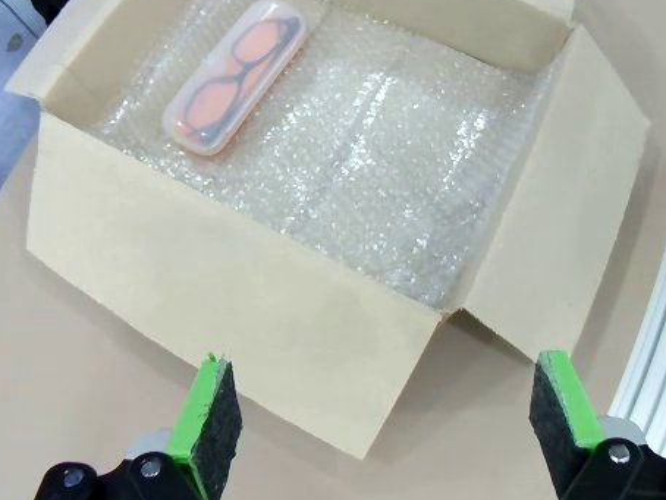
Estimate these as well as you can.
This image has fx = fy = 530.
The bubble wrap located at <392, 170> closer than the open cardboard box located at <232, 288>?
no
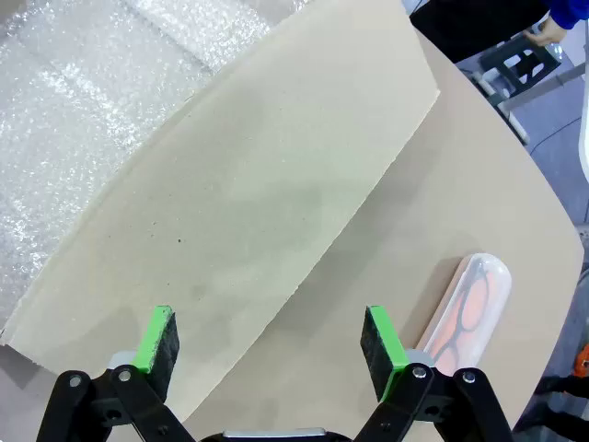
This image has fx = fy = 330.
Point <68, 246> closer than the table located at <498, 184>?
yes
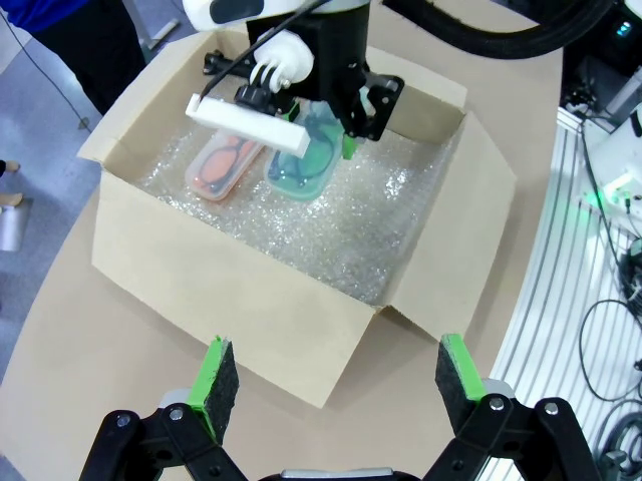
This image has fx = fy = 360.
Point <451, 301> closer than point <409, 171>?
yes
